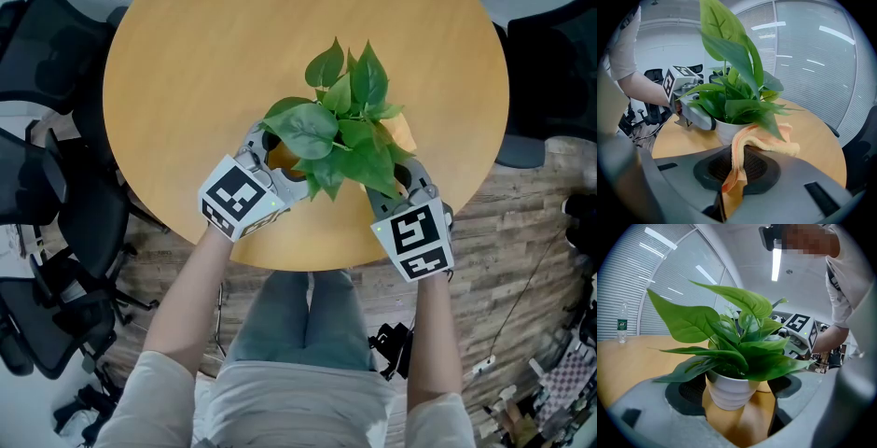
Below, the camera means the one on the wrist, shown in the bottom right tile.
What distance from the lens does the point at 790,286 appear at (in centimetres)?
199.9

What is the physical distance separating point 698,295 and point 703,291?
13.9 cm

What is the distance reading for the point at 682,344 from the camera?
361 mm

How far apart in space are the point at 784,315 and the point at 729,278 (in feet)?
8.905

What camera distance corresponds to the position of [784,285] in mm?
2103

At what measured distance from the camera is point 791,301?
7.706 feet

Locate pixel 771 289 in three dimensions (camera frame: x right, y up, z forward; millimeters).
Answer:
(1612, 2168, 2562)

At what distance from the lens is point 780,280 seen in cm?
197.5

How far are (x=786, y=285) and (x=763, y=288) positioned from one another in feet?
3.644

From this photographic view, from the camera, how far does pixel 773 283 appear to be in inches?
92.94

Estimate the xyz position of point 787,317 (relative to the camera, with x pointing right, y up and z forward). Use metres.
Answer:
(2.268, 0.798, 2.515)

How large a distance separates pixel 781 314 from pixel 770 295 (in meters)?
1.039

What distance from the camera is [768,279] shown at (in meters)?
2.268

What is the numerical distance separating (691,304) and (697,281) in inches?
14.55

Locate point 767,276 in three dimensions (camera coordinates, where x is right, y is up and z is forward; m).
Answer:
(1.295, 2.573, 2.172)

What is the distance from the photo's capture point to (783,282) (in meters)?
2.001

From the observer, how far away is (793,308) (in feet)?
7.875
